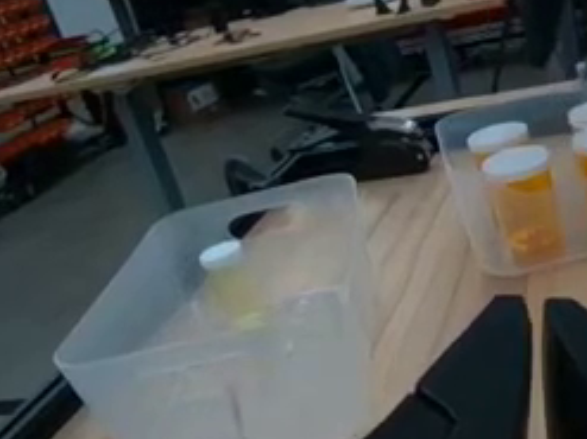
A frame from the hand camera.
Question: Range to the surface at (264, 390), in centimetres? A rough figure will do. Number only.
Answer: 40

Question: Is the surface at (509, 323) or is the surface at (103, 195) the farther one from the camera?
Answer: surface at (103, 195)

Question: What's the depth of the surface at (497, 274) in this frame, in centimetres? A rough figure will do. Number only.
Answer: 51

Question: Is it the case that the surface at (478, 433) lies farther from the camera than the surface at (245, 55)? (yes/no)
Answer: no

